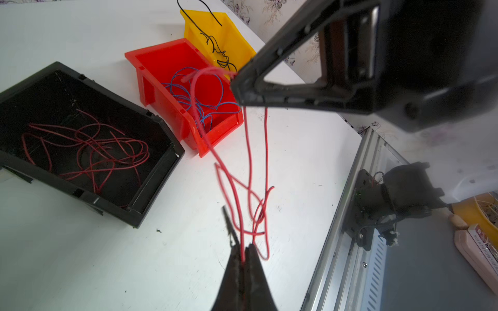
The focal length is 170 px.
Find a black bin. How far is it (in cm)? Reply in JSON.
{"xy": [47, 98], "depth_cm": 21.9}
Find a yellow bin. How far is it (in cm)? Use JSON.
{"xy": [232, 43], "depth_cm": 43.3}
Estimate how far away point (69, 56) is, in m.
0.308
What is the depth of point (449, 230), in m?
0.541
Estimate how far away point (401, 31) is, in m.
0.077
